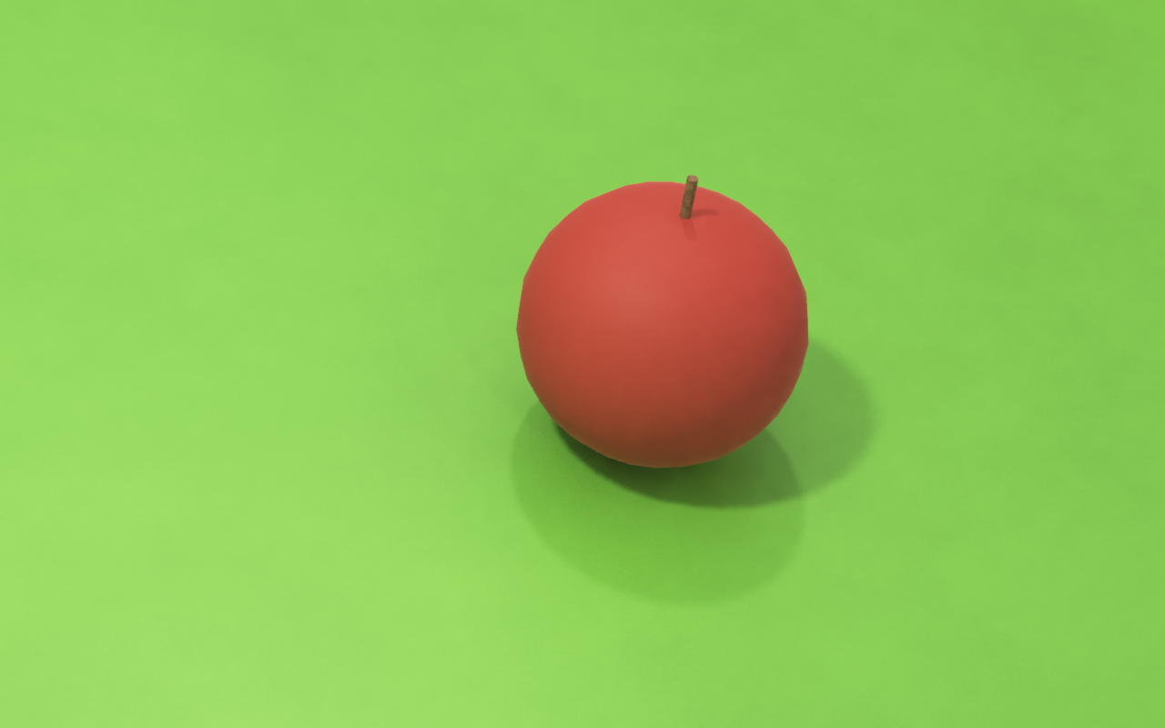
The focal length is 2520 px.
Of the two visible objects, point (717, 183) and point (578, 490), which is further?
point (717, 183)

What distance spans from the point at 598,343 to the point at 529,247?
0.102 meters

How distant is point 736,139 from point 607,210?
5.63 inches

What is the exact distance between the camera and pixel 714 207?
0.559 metres

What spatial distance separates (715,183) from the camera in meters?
0.674

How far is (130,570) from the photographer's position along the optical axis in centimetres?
53.0

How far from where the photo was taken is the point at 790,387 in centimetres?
56.3

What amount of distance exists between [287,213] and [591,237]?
11.5cm

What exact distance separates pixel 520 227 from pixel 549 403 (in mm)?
95

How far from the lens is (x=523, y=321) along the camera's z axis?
56.2cm

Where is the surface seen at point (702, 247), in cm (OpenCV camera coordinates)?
(2.6, -2.5, 54.7)

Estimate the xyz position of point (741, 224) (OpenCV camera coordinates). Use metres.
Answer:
(0.035, -0.031, 0.556)

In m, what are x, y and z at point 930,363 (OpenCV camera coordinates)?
(0.087, 0.000, 0.625)

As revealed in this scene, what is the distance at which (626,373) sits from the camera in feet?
1.778

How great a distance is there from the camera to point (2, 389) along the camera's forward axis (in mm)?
569

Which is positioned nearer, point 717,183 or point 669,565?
point 669,565

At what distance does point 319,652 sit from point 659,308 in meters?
0.103

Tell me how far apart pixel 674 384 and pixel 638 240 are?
1.28 inches

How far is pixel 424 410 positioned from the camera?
0.584 metres

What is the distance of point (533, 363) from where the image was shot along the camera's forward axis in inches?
22.00

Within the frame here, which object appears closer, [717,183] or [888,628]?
[888,628]
